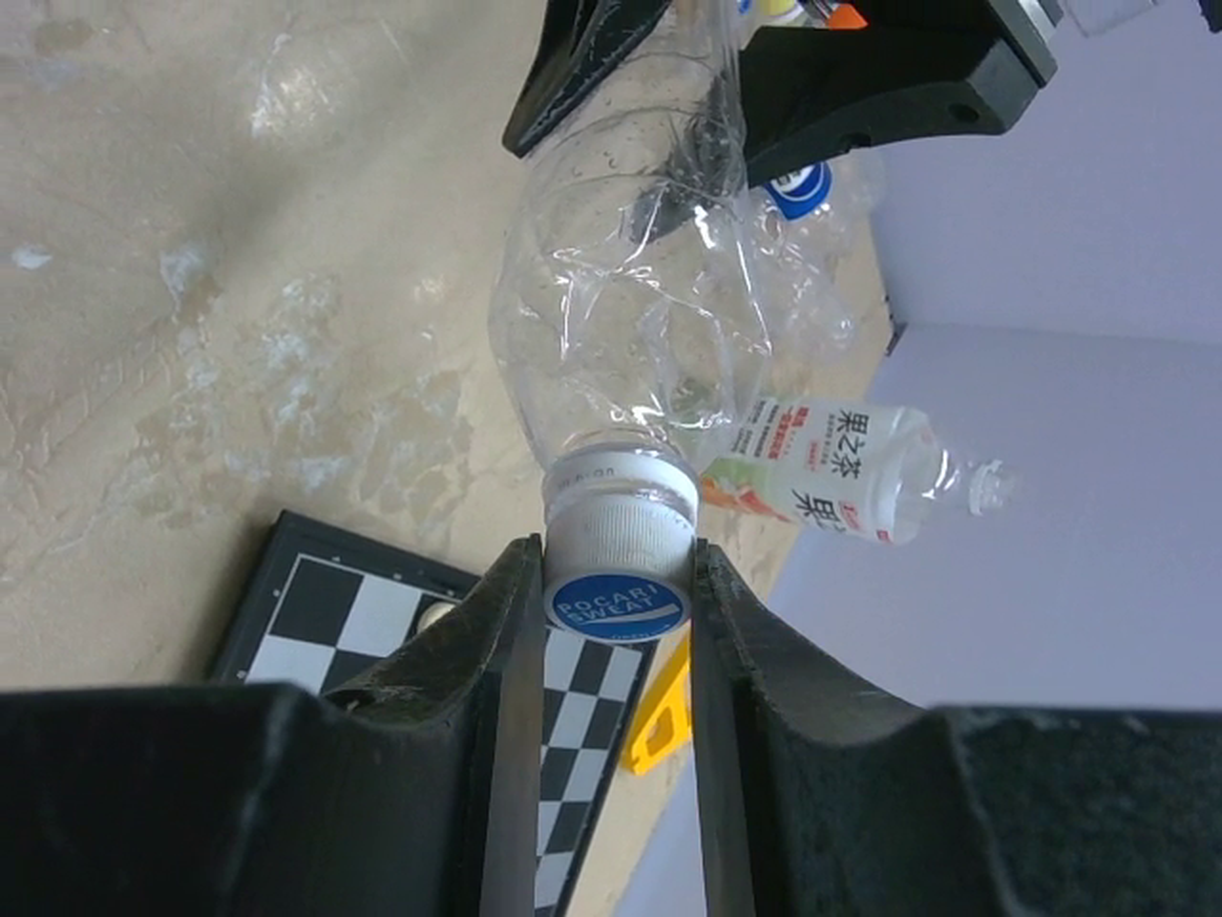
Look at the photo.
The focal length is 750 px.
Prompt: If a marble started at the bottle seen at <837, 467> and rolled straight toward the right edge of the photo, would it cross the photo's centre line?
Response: no

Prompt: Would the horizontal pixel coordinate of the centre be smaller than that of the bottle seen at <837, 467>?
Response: yes

